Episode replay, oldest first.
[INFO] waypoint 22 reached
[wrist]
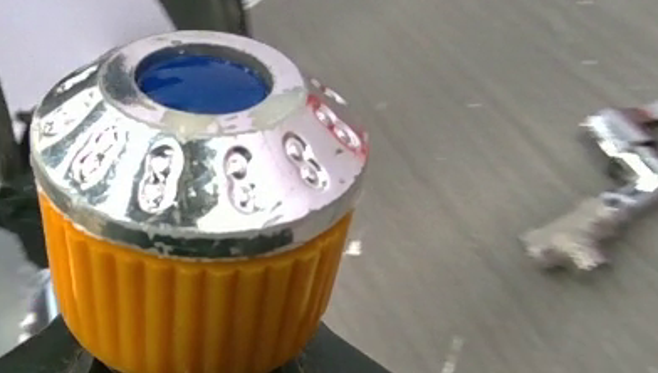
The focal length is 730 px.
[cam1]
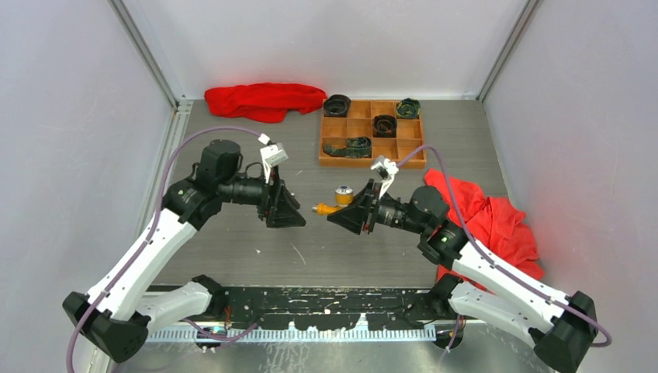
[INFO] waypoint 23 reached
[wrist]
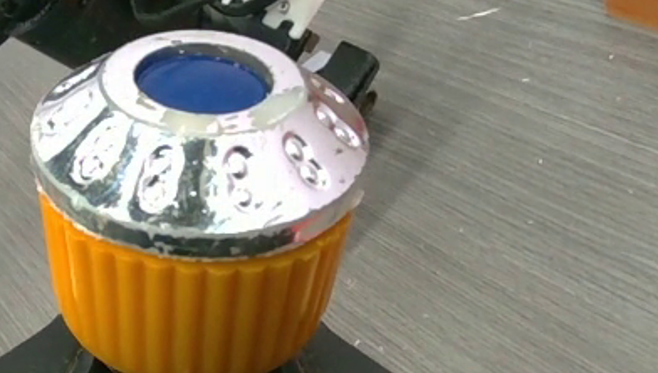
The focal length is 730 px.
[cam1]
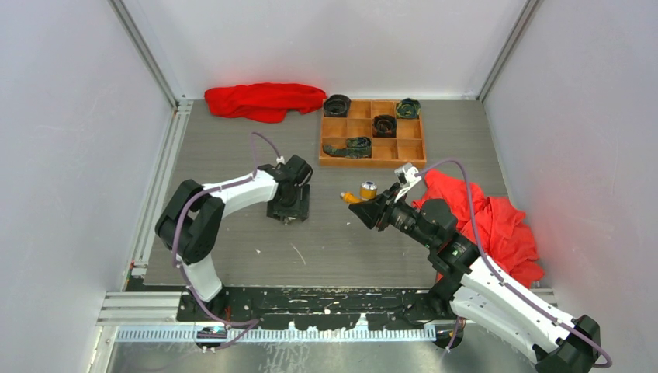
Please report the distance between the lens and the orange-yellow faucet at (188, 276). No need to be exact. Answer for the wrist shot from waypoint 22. 0.07 metres
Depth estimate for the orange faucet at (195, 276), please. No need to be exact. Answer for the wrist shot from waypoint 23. 0.07 metres
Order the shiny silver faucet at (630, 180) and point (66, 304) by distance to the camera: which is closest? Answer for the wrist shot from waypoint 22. point (66, 304)
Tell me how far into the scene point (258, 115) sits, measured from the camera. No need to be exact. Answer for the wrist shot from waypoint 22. 0.08 metres
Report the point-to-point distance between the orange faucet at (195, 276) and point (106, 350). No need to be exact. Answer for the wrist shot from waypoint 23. 0.02 metres
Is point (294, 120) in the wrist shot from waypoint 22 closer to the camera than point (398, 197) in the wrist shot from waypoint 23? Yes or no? yes
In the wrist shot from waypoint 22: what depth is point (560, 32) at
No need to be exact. 0.52 metres
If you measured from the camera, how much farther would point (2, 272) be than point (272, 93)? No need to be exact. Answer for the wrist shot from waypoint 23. 0.41 metres
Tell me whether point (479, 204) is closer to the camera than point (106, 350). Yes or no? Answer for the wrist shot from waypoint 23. no
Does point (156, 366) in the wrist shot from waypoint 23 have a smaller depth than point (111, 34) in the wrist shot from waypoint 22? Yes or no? yes
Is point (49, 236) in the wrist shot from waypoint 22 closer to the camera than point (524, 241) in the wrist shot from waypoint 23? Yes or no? yes
